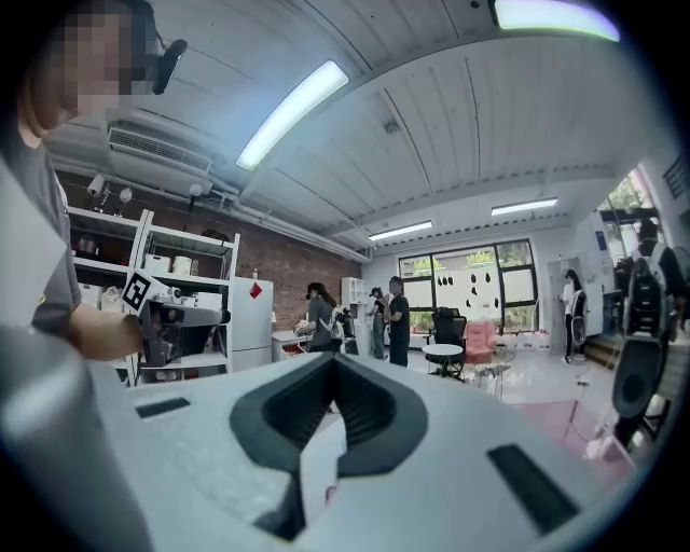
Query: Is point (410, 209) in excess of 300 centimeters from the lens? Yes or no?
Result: no
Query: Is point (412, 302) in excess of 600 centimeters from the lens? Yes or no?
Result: no
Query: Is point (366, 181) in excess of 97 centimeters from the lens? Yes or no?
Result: yes
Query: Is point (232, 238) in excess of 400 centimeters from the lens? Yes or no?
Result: no
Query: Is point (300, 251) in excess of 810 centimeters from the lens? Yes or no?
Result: no
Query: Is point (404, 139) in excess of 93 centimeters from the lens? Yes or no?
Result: yes
